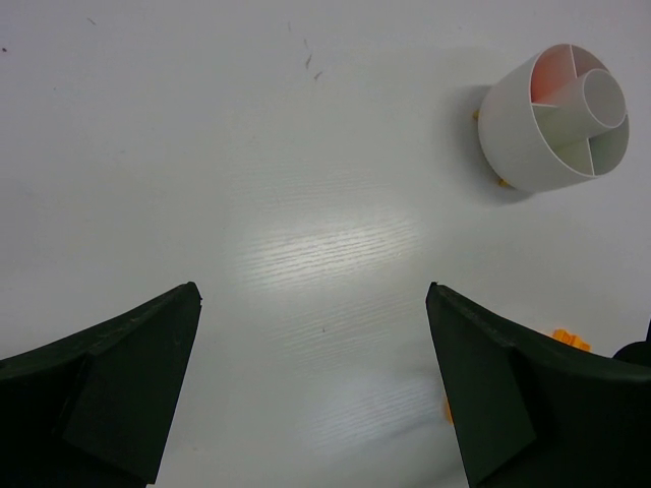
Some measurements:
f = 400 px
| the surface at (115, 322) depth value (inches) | 4.1 |
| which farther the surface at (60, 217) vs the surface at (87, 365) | surface at (60, 217) |
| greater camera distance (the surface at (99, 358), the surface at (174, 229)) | surface at (174, 229) |
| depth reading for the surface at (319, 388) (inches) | 14.4 |
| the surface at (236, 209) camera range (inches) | 14.3 |
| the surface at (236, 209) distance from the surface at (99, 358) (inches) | 11.2 |
